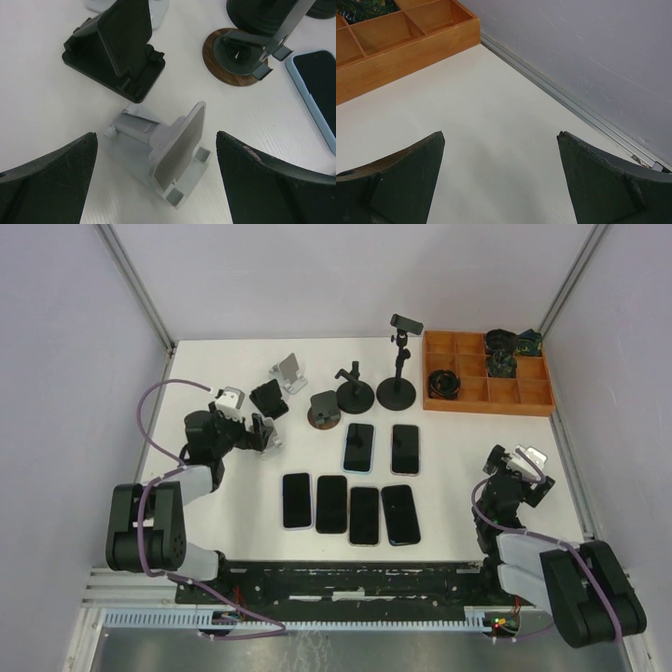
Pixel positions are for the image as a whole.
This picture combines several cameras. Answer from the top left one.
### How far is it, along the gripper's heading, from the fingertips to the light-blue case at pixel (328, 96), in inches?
4.1in.

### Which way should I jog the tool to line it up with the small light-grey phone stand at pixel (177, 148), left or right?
Right for the small light-grey phone stand at pixel (177, 148).

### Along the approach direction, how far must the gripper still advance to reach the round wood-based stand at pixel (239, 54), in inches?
Around 5.9in forward.

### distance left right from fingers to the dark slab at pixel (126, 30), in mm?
Estimate: 27mm to the left.

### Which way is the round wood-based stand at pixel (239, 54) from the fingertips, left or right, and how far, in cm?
About 10.9cm to the right.

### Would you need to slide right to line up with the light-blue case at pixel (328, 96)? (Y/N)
Y

